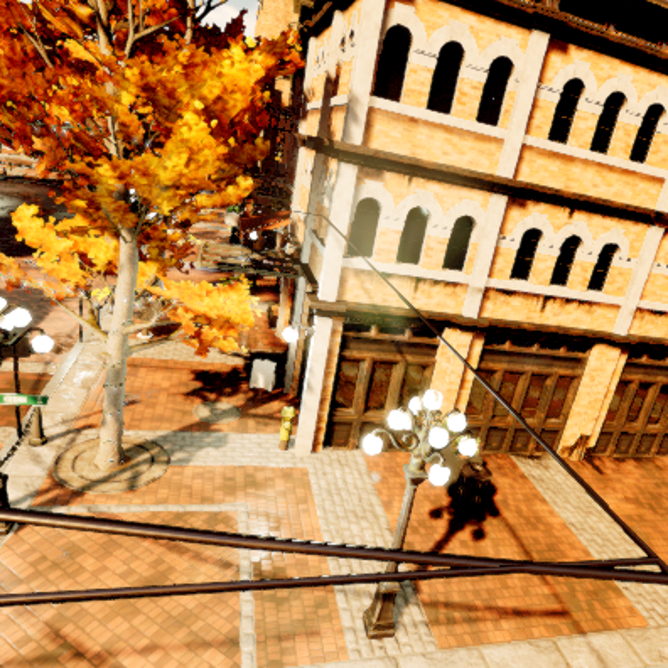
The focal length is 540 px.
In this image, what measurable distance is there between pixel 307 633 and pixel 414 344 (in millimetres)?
5970

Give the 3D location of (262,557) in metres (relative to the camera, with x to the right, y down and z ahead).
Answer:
(-1.07, 3.51, 8.56)

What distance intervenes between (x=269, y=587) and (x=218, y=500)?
28.4ft

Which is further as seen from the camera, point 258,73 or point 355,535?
point 355,535

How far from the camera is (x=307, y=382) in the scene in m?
10.9

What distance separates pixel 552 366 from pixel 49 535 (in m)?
10.3

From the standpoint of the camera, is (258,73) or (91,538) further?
(91,538)

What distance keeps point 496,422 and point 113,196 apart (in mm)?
9068

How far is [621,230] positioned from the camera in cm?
1096

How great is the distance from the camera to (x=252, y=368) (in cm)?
1534

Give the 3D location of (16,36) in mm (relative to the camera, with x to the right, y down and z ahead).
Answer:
(-3925, -3736, 7548)

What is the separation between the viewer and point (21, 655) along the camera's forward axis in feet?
22.3

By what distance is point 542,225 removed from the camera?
10655mm

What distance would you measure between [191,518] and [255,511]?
1.05 meters

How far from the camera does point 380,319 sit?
1083 centimetres

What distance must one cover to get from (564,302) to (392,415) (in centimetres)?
697

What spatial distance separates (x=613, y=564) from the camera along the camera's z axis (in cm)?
184

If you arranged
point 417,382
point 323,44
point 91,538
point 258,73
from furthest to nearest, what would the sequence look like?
point 323,44 → point 417,382 → point 91,538 → point 258,73

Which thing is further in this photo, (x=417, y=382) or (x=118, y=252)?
(x=417, y=382)

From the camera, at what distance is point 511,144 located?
9.85 metres

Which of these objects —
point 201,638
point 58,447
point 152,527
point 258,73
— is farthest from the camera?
point 58,447

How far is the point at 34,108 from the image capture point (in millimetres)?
7041

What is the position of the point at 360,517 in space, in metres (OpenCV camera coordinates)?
(0.52, 3.34, 9.73)
